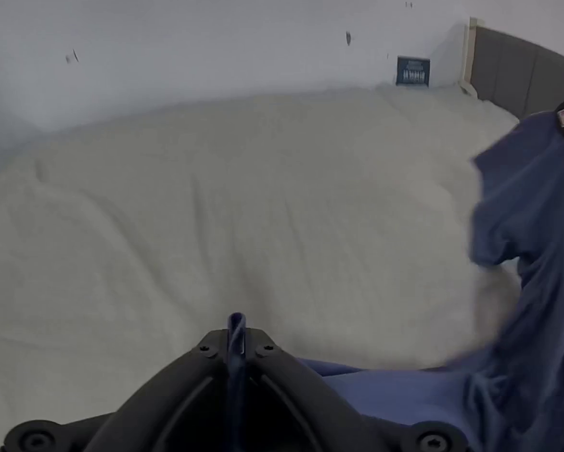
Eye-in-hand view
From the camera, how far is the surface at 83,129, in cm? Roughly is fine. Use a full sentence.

From where the picture was taken, the surface at 83,129 is about 68 centimetres away.

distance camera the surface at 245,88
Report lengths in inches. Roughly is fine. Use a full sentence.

From the viewpoint of this photo, the surface at 245,88 is 35 inches away.

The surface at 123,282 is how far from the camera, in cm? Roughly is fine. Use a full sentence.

The surface at 123,282 sits 29 centimetres from the camera.

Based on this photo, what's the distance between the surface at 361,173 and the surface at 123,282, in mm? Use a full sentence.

Between the surface at 361,173 and the surface at 123,282, the distance is 403 millimetres.

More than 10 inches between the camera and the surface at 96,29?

Yep.

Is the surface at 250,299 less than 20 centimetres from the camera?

Nope.

